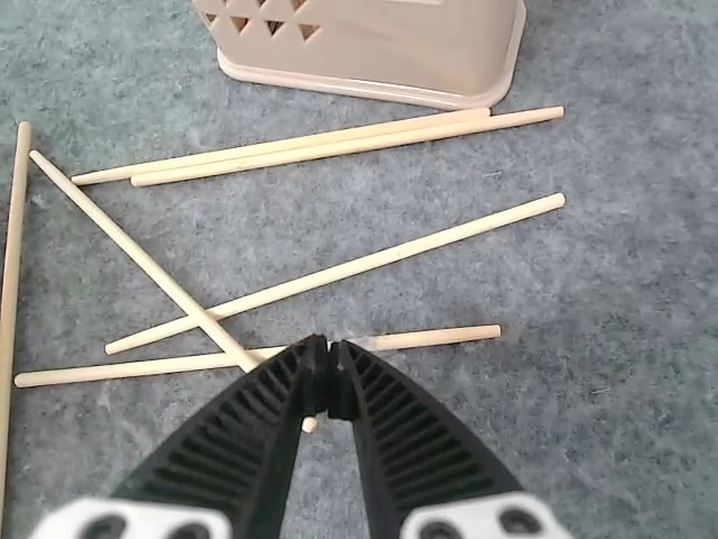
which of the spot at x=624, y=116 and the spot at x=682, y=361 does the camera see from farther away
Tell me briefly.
That would be the spot at x=624, y=116.
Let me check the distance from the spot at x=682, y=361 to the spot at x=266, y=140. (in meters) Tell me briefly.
Close to 0.19 metres.
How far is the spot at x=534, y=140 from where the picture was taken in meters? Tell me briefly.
Roughly 0.22 metres.
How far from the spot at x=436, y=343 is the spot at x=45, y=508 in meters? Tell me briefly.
0.16 metres or so.
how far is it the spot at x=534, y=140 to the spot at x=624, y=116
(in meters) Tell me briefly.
~0.04 metres
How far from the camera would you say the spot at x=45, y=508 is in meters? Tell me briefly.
0.19 metres.
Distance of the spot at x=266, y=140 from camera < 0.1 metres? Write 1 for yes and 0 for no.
0
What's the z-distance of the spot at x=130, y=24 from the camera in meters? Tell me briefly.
0.28 metres from the camera.
